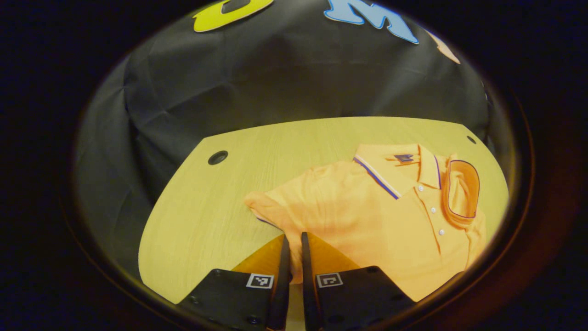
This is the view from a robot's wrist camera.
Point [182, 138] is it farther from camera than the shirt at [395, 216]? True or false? true
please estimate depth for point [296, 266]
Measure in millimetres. 90 millimetres
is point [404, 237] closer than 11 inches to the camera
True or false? true
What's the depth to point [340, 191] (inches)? 7.6 inches
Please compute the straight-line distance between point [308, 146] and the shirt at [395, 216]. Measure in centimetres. 22.3 centimetres
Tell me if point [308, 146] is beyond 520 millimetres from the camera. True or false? false
